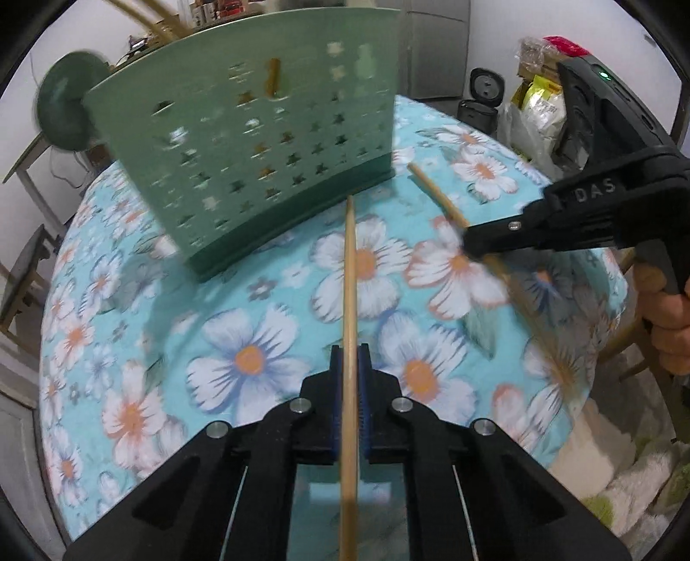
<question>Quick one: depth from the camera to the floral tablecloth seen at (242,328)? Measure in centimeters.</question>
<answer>approx. 14 cm</answer>
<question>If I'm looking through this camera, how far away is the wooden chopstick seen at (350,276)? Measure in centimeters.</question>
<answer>approx. 14 cm</answer>
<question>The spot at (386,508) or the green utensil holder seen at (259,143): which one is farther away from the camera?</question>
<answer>the green utensil holder seen at (259,143)</answer>
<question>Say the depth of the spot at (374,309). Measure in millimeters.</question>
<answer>approx. 139 mm</answer>
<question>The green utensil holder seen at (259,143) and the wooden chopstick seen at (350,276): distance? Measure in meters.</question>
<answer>approx. 0.09 m</answer>
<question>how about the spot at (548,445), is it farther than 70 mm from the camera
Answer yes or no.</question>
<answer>yes</answer>
